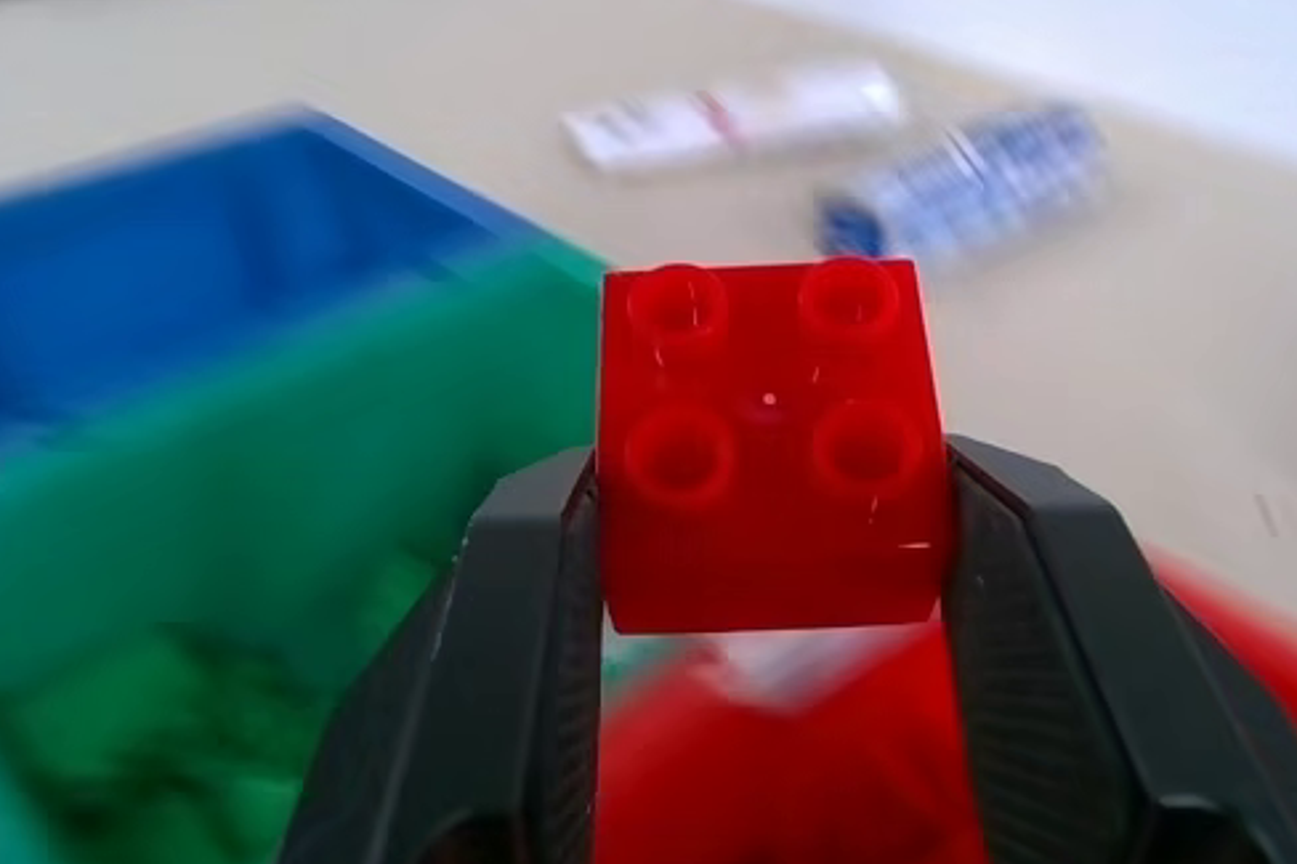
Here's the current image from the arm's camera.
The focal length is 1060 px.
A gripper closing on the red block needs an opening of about 3.0 cm.
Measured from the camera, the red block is 9.3 cm away.
